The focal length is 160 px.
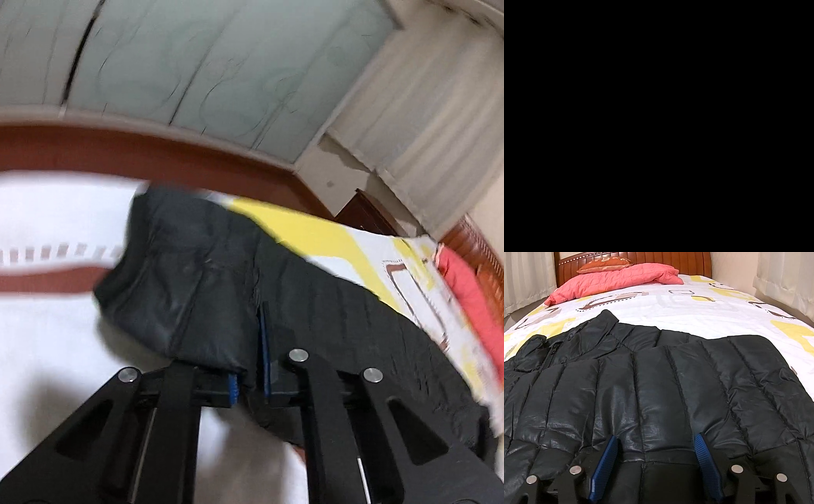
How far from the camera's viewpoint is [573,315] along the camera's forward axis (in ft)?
1.53

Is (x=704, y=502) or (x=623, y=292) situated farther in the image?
(x=623, y=292)

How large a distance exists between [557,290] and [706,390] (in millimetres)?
1226

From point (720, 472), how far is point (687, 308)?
421 mm

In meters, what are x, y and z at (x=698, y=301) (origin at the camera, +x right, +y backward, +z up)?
(0.130, -0.492, 0.259)

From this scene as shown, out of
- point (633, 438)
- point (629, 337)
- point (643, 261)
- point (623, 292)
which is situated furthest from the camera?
point (643, 261)

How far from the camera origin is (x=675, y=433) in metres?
0.11

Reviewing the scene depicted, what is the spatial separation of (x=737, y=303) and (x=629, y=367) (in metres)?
0.57

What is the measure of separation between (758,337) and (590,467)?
0.768ft

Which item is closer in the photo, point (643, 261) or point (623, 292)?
point (623, 292)

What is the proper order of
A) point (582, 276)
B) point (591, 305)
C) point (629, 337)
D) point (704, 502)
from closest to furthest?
point (704, 502) → point (629, 337) → point (591, 305) → point (582, 276)

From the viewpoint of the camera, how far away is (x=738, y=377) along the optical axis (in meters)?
0.15

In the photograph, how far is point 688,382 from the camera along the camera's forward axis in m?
0.15

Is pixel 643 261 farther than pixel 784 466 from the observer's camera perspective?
Yes

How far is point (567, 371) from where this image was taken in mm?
170

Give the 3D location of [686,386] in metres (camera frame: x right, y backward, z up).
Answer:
(0.025, -0.146, -0.007)

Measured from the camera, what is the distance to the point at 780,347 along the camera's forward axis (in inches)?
9.81

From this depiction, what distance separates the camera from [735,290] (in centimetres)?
88.5

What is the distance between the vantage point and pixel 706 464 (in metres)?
0.08

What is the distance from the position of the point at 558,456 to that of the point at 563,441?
13 mm

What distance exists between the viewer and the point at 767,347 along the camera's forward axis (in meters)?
0.17

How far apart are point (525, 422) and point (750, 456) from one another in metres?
0.20

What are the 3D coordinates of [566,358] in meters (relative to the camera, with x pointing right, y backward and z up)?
(-0.128, -0.199, 0.031)
